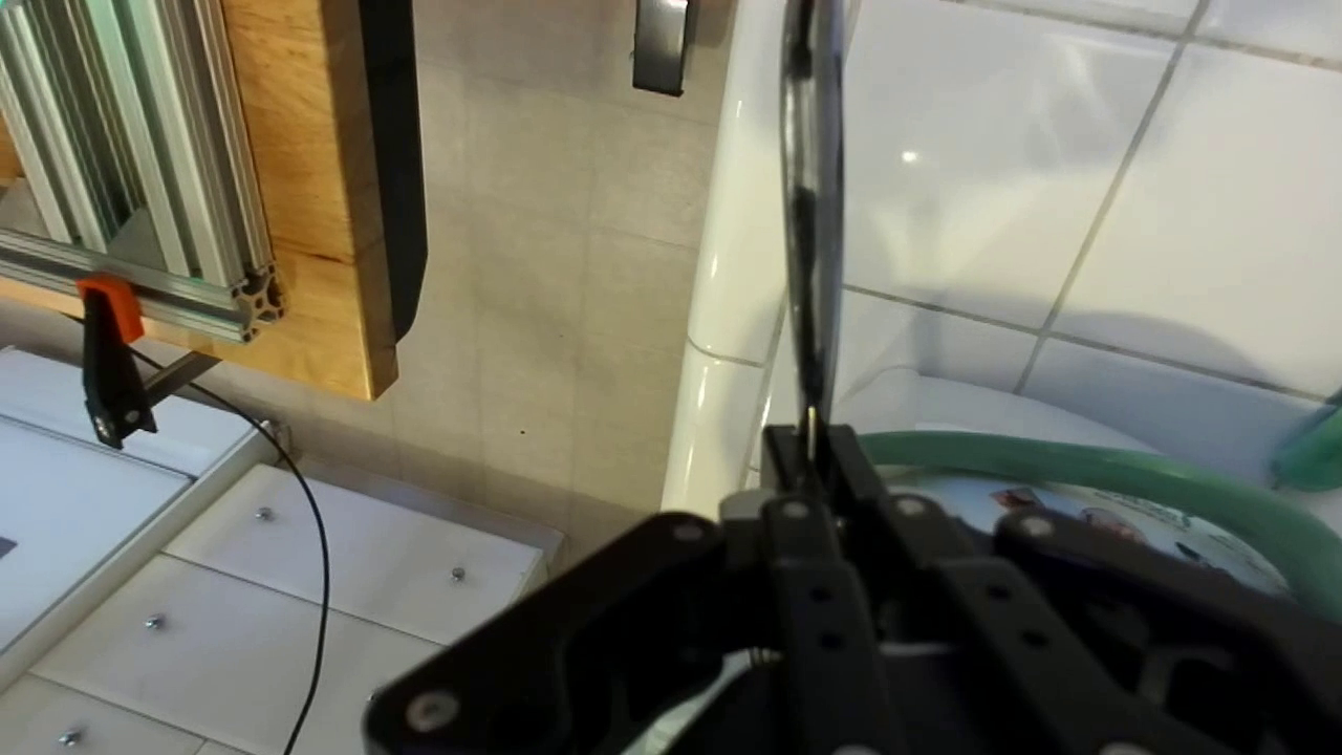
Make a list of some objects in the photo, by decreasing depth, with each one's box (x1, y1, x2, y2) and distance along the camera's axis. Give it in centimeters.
- white drawer cabinet: [166, 467, 543, 645], 172.9 cm
- white drawer cabinet: [34, 557, 439, 755], 150.8 cm
- black and orange clamp: [77, 275, 218, 450], 45.7 cm

